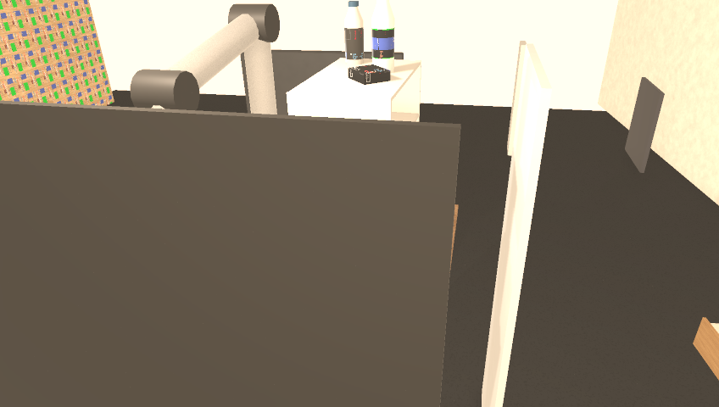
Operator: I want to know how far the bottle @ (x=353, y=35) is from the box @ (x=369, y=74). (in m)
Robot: 0.24 metres
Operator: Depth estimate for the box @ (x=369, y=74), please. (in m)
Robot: 1.23 metres
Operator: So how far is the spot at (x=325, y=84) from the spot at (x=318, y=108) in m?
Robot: 0.10 metres
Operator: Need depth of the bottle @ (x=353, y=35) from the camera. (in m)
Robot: 1.41 metres
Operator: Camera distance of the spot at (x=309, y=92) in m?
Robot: 1.18 metres
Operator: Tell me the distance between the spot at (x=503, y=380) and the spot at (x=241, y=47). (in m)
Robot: 1.13 metres
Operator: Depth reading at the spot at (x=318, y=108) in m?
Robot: 1.17 metres
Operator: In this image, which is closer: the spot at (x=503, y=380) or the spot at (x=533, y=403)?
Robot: The spot at (x=503, y=380)
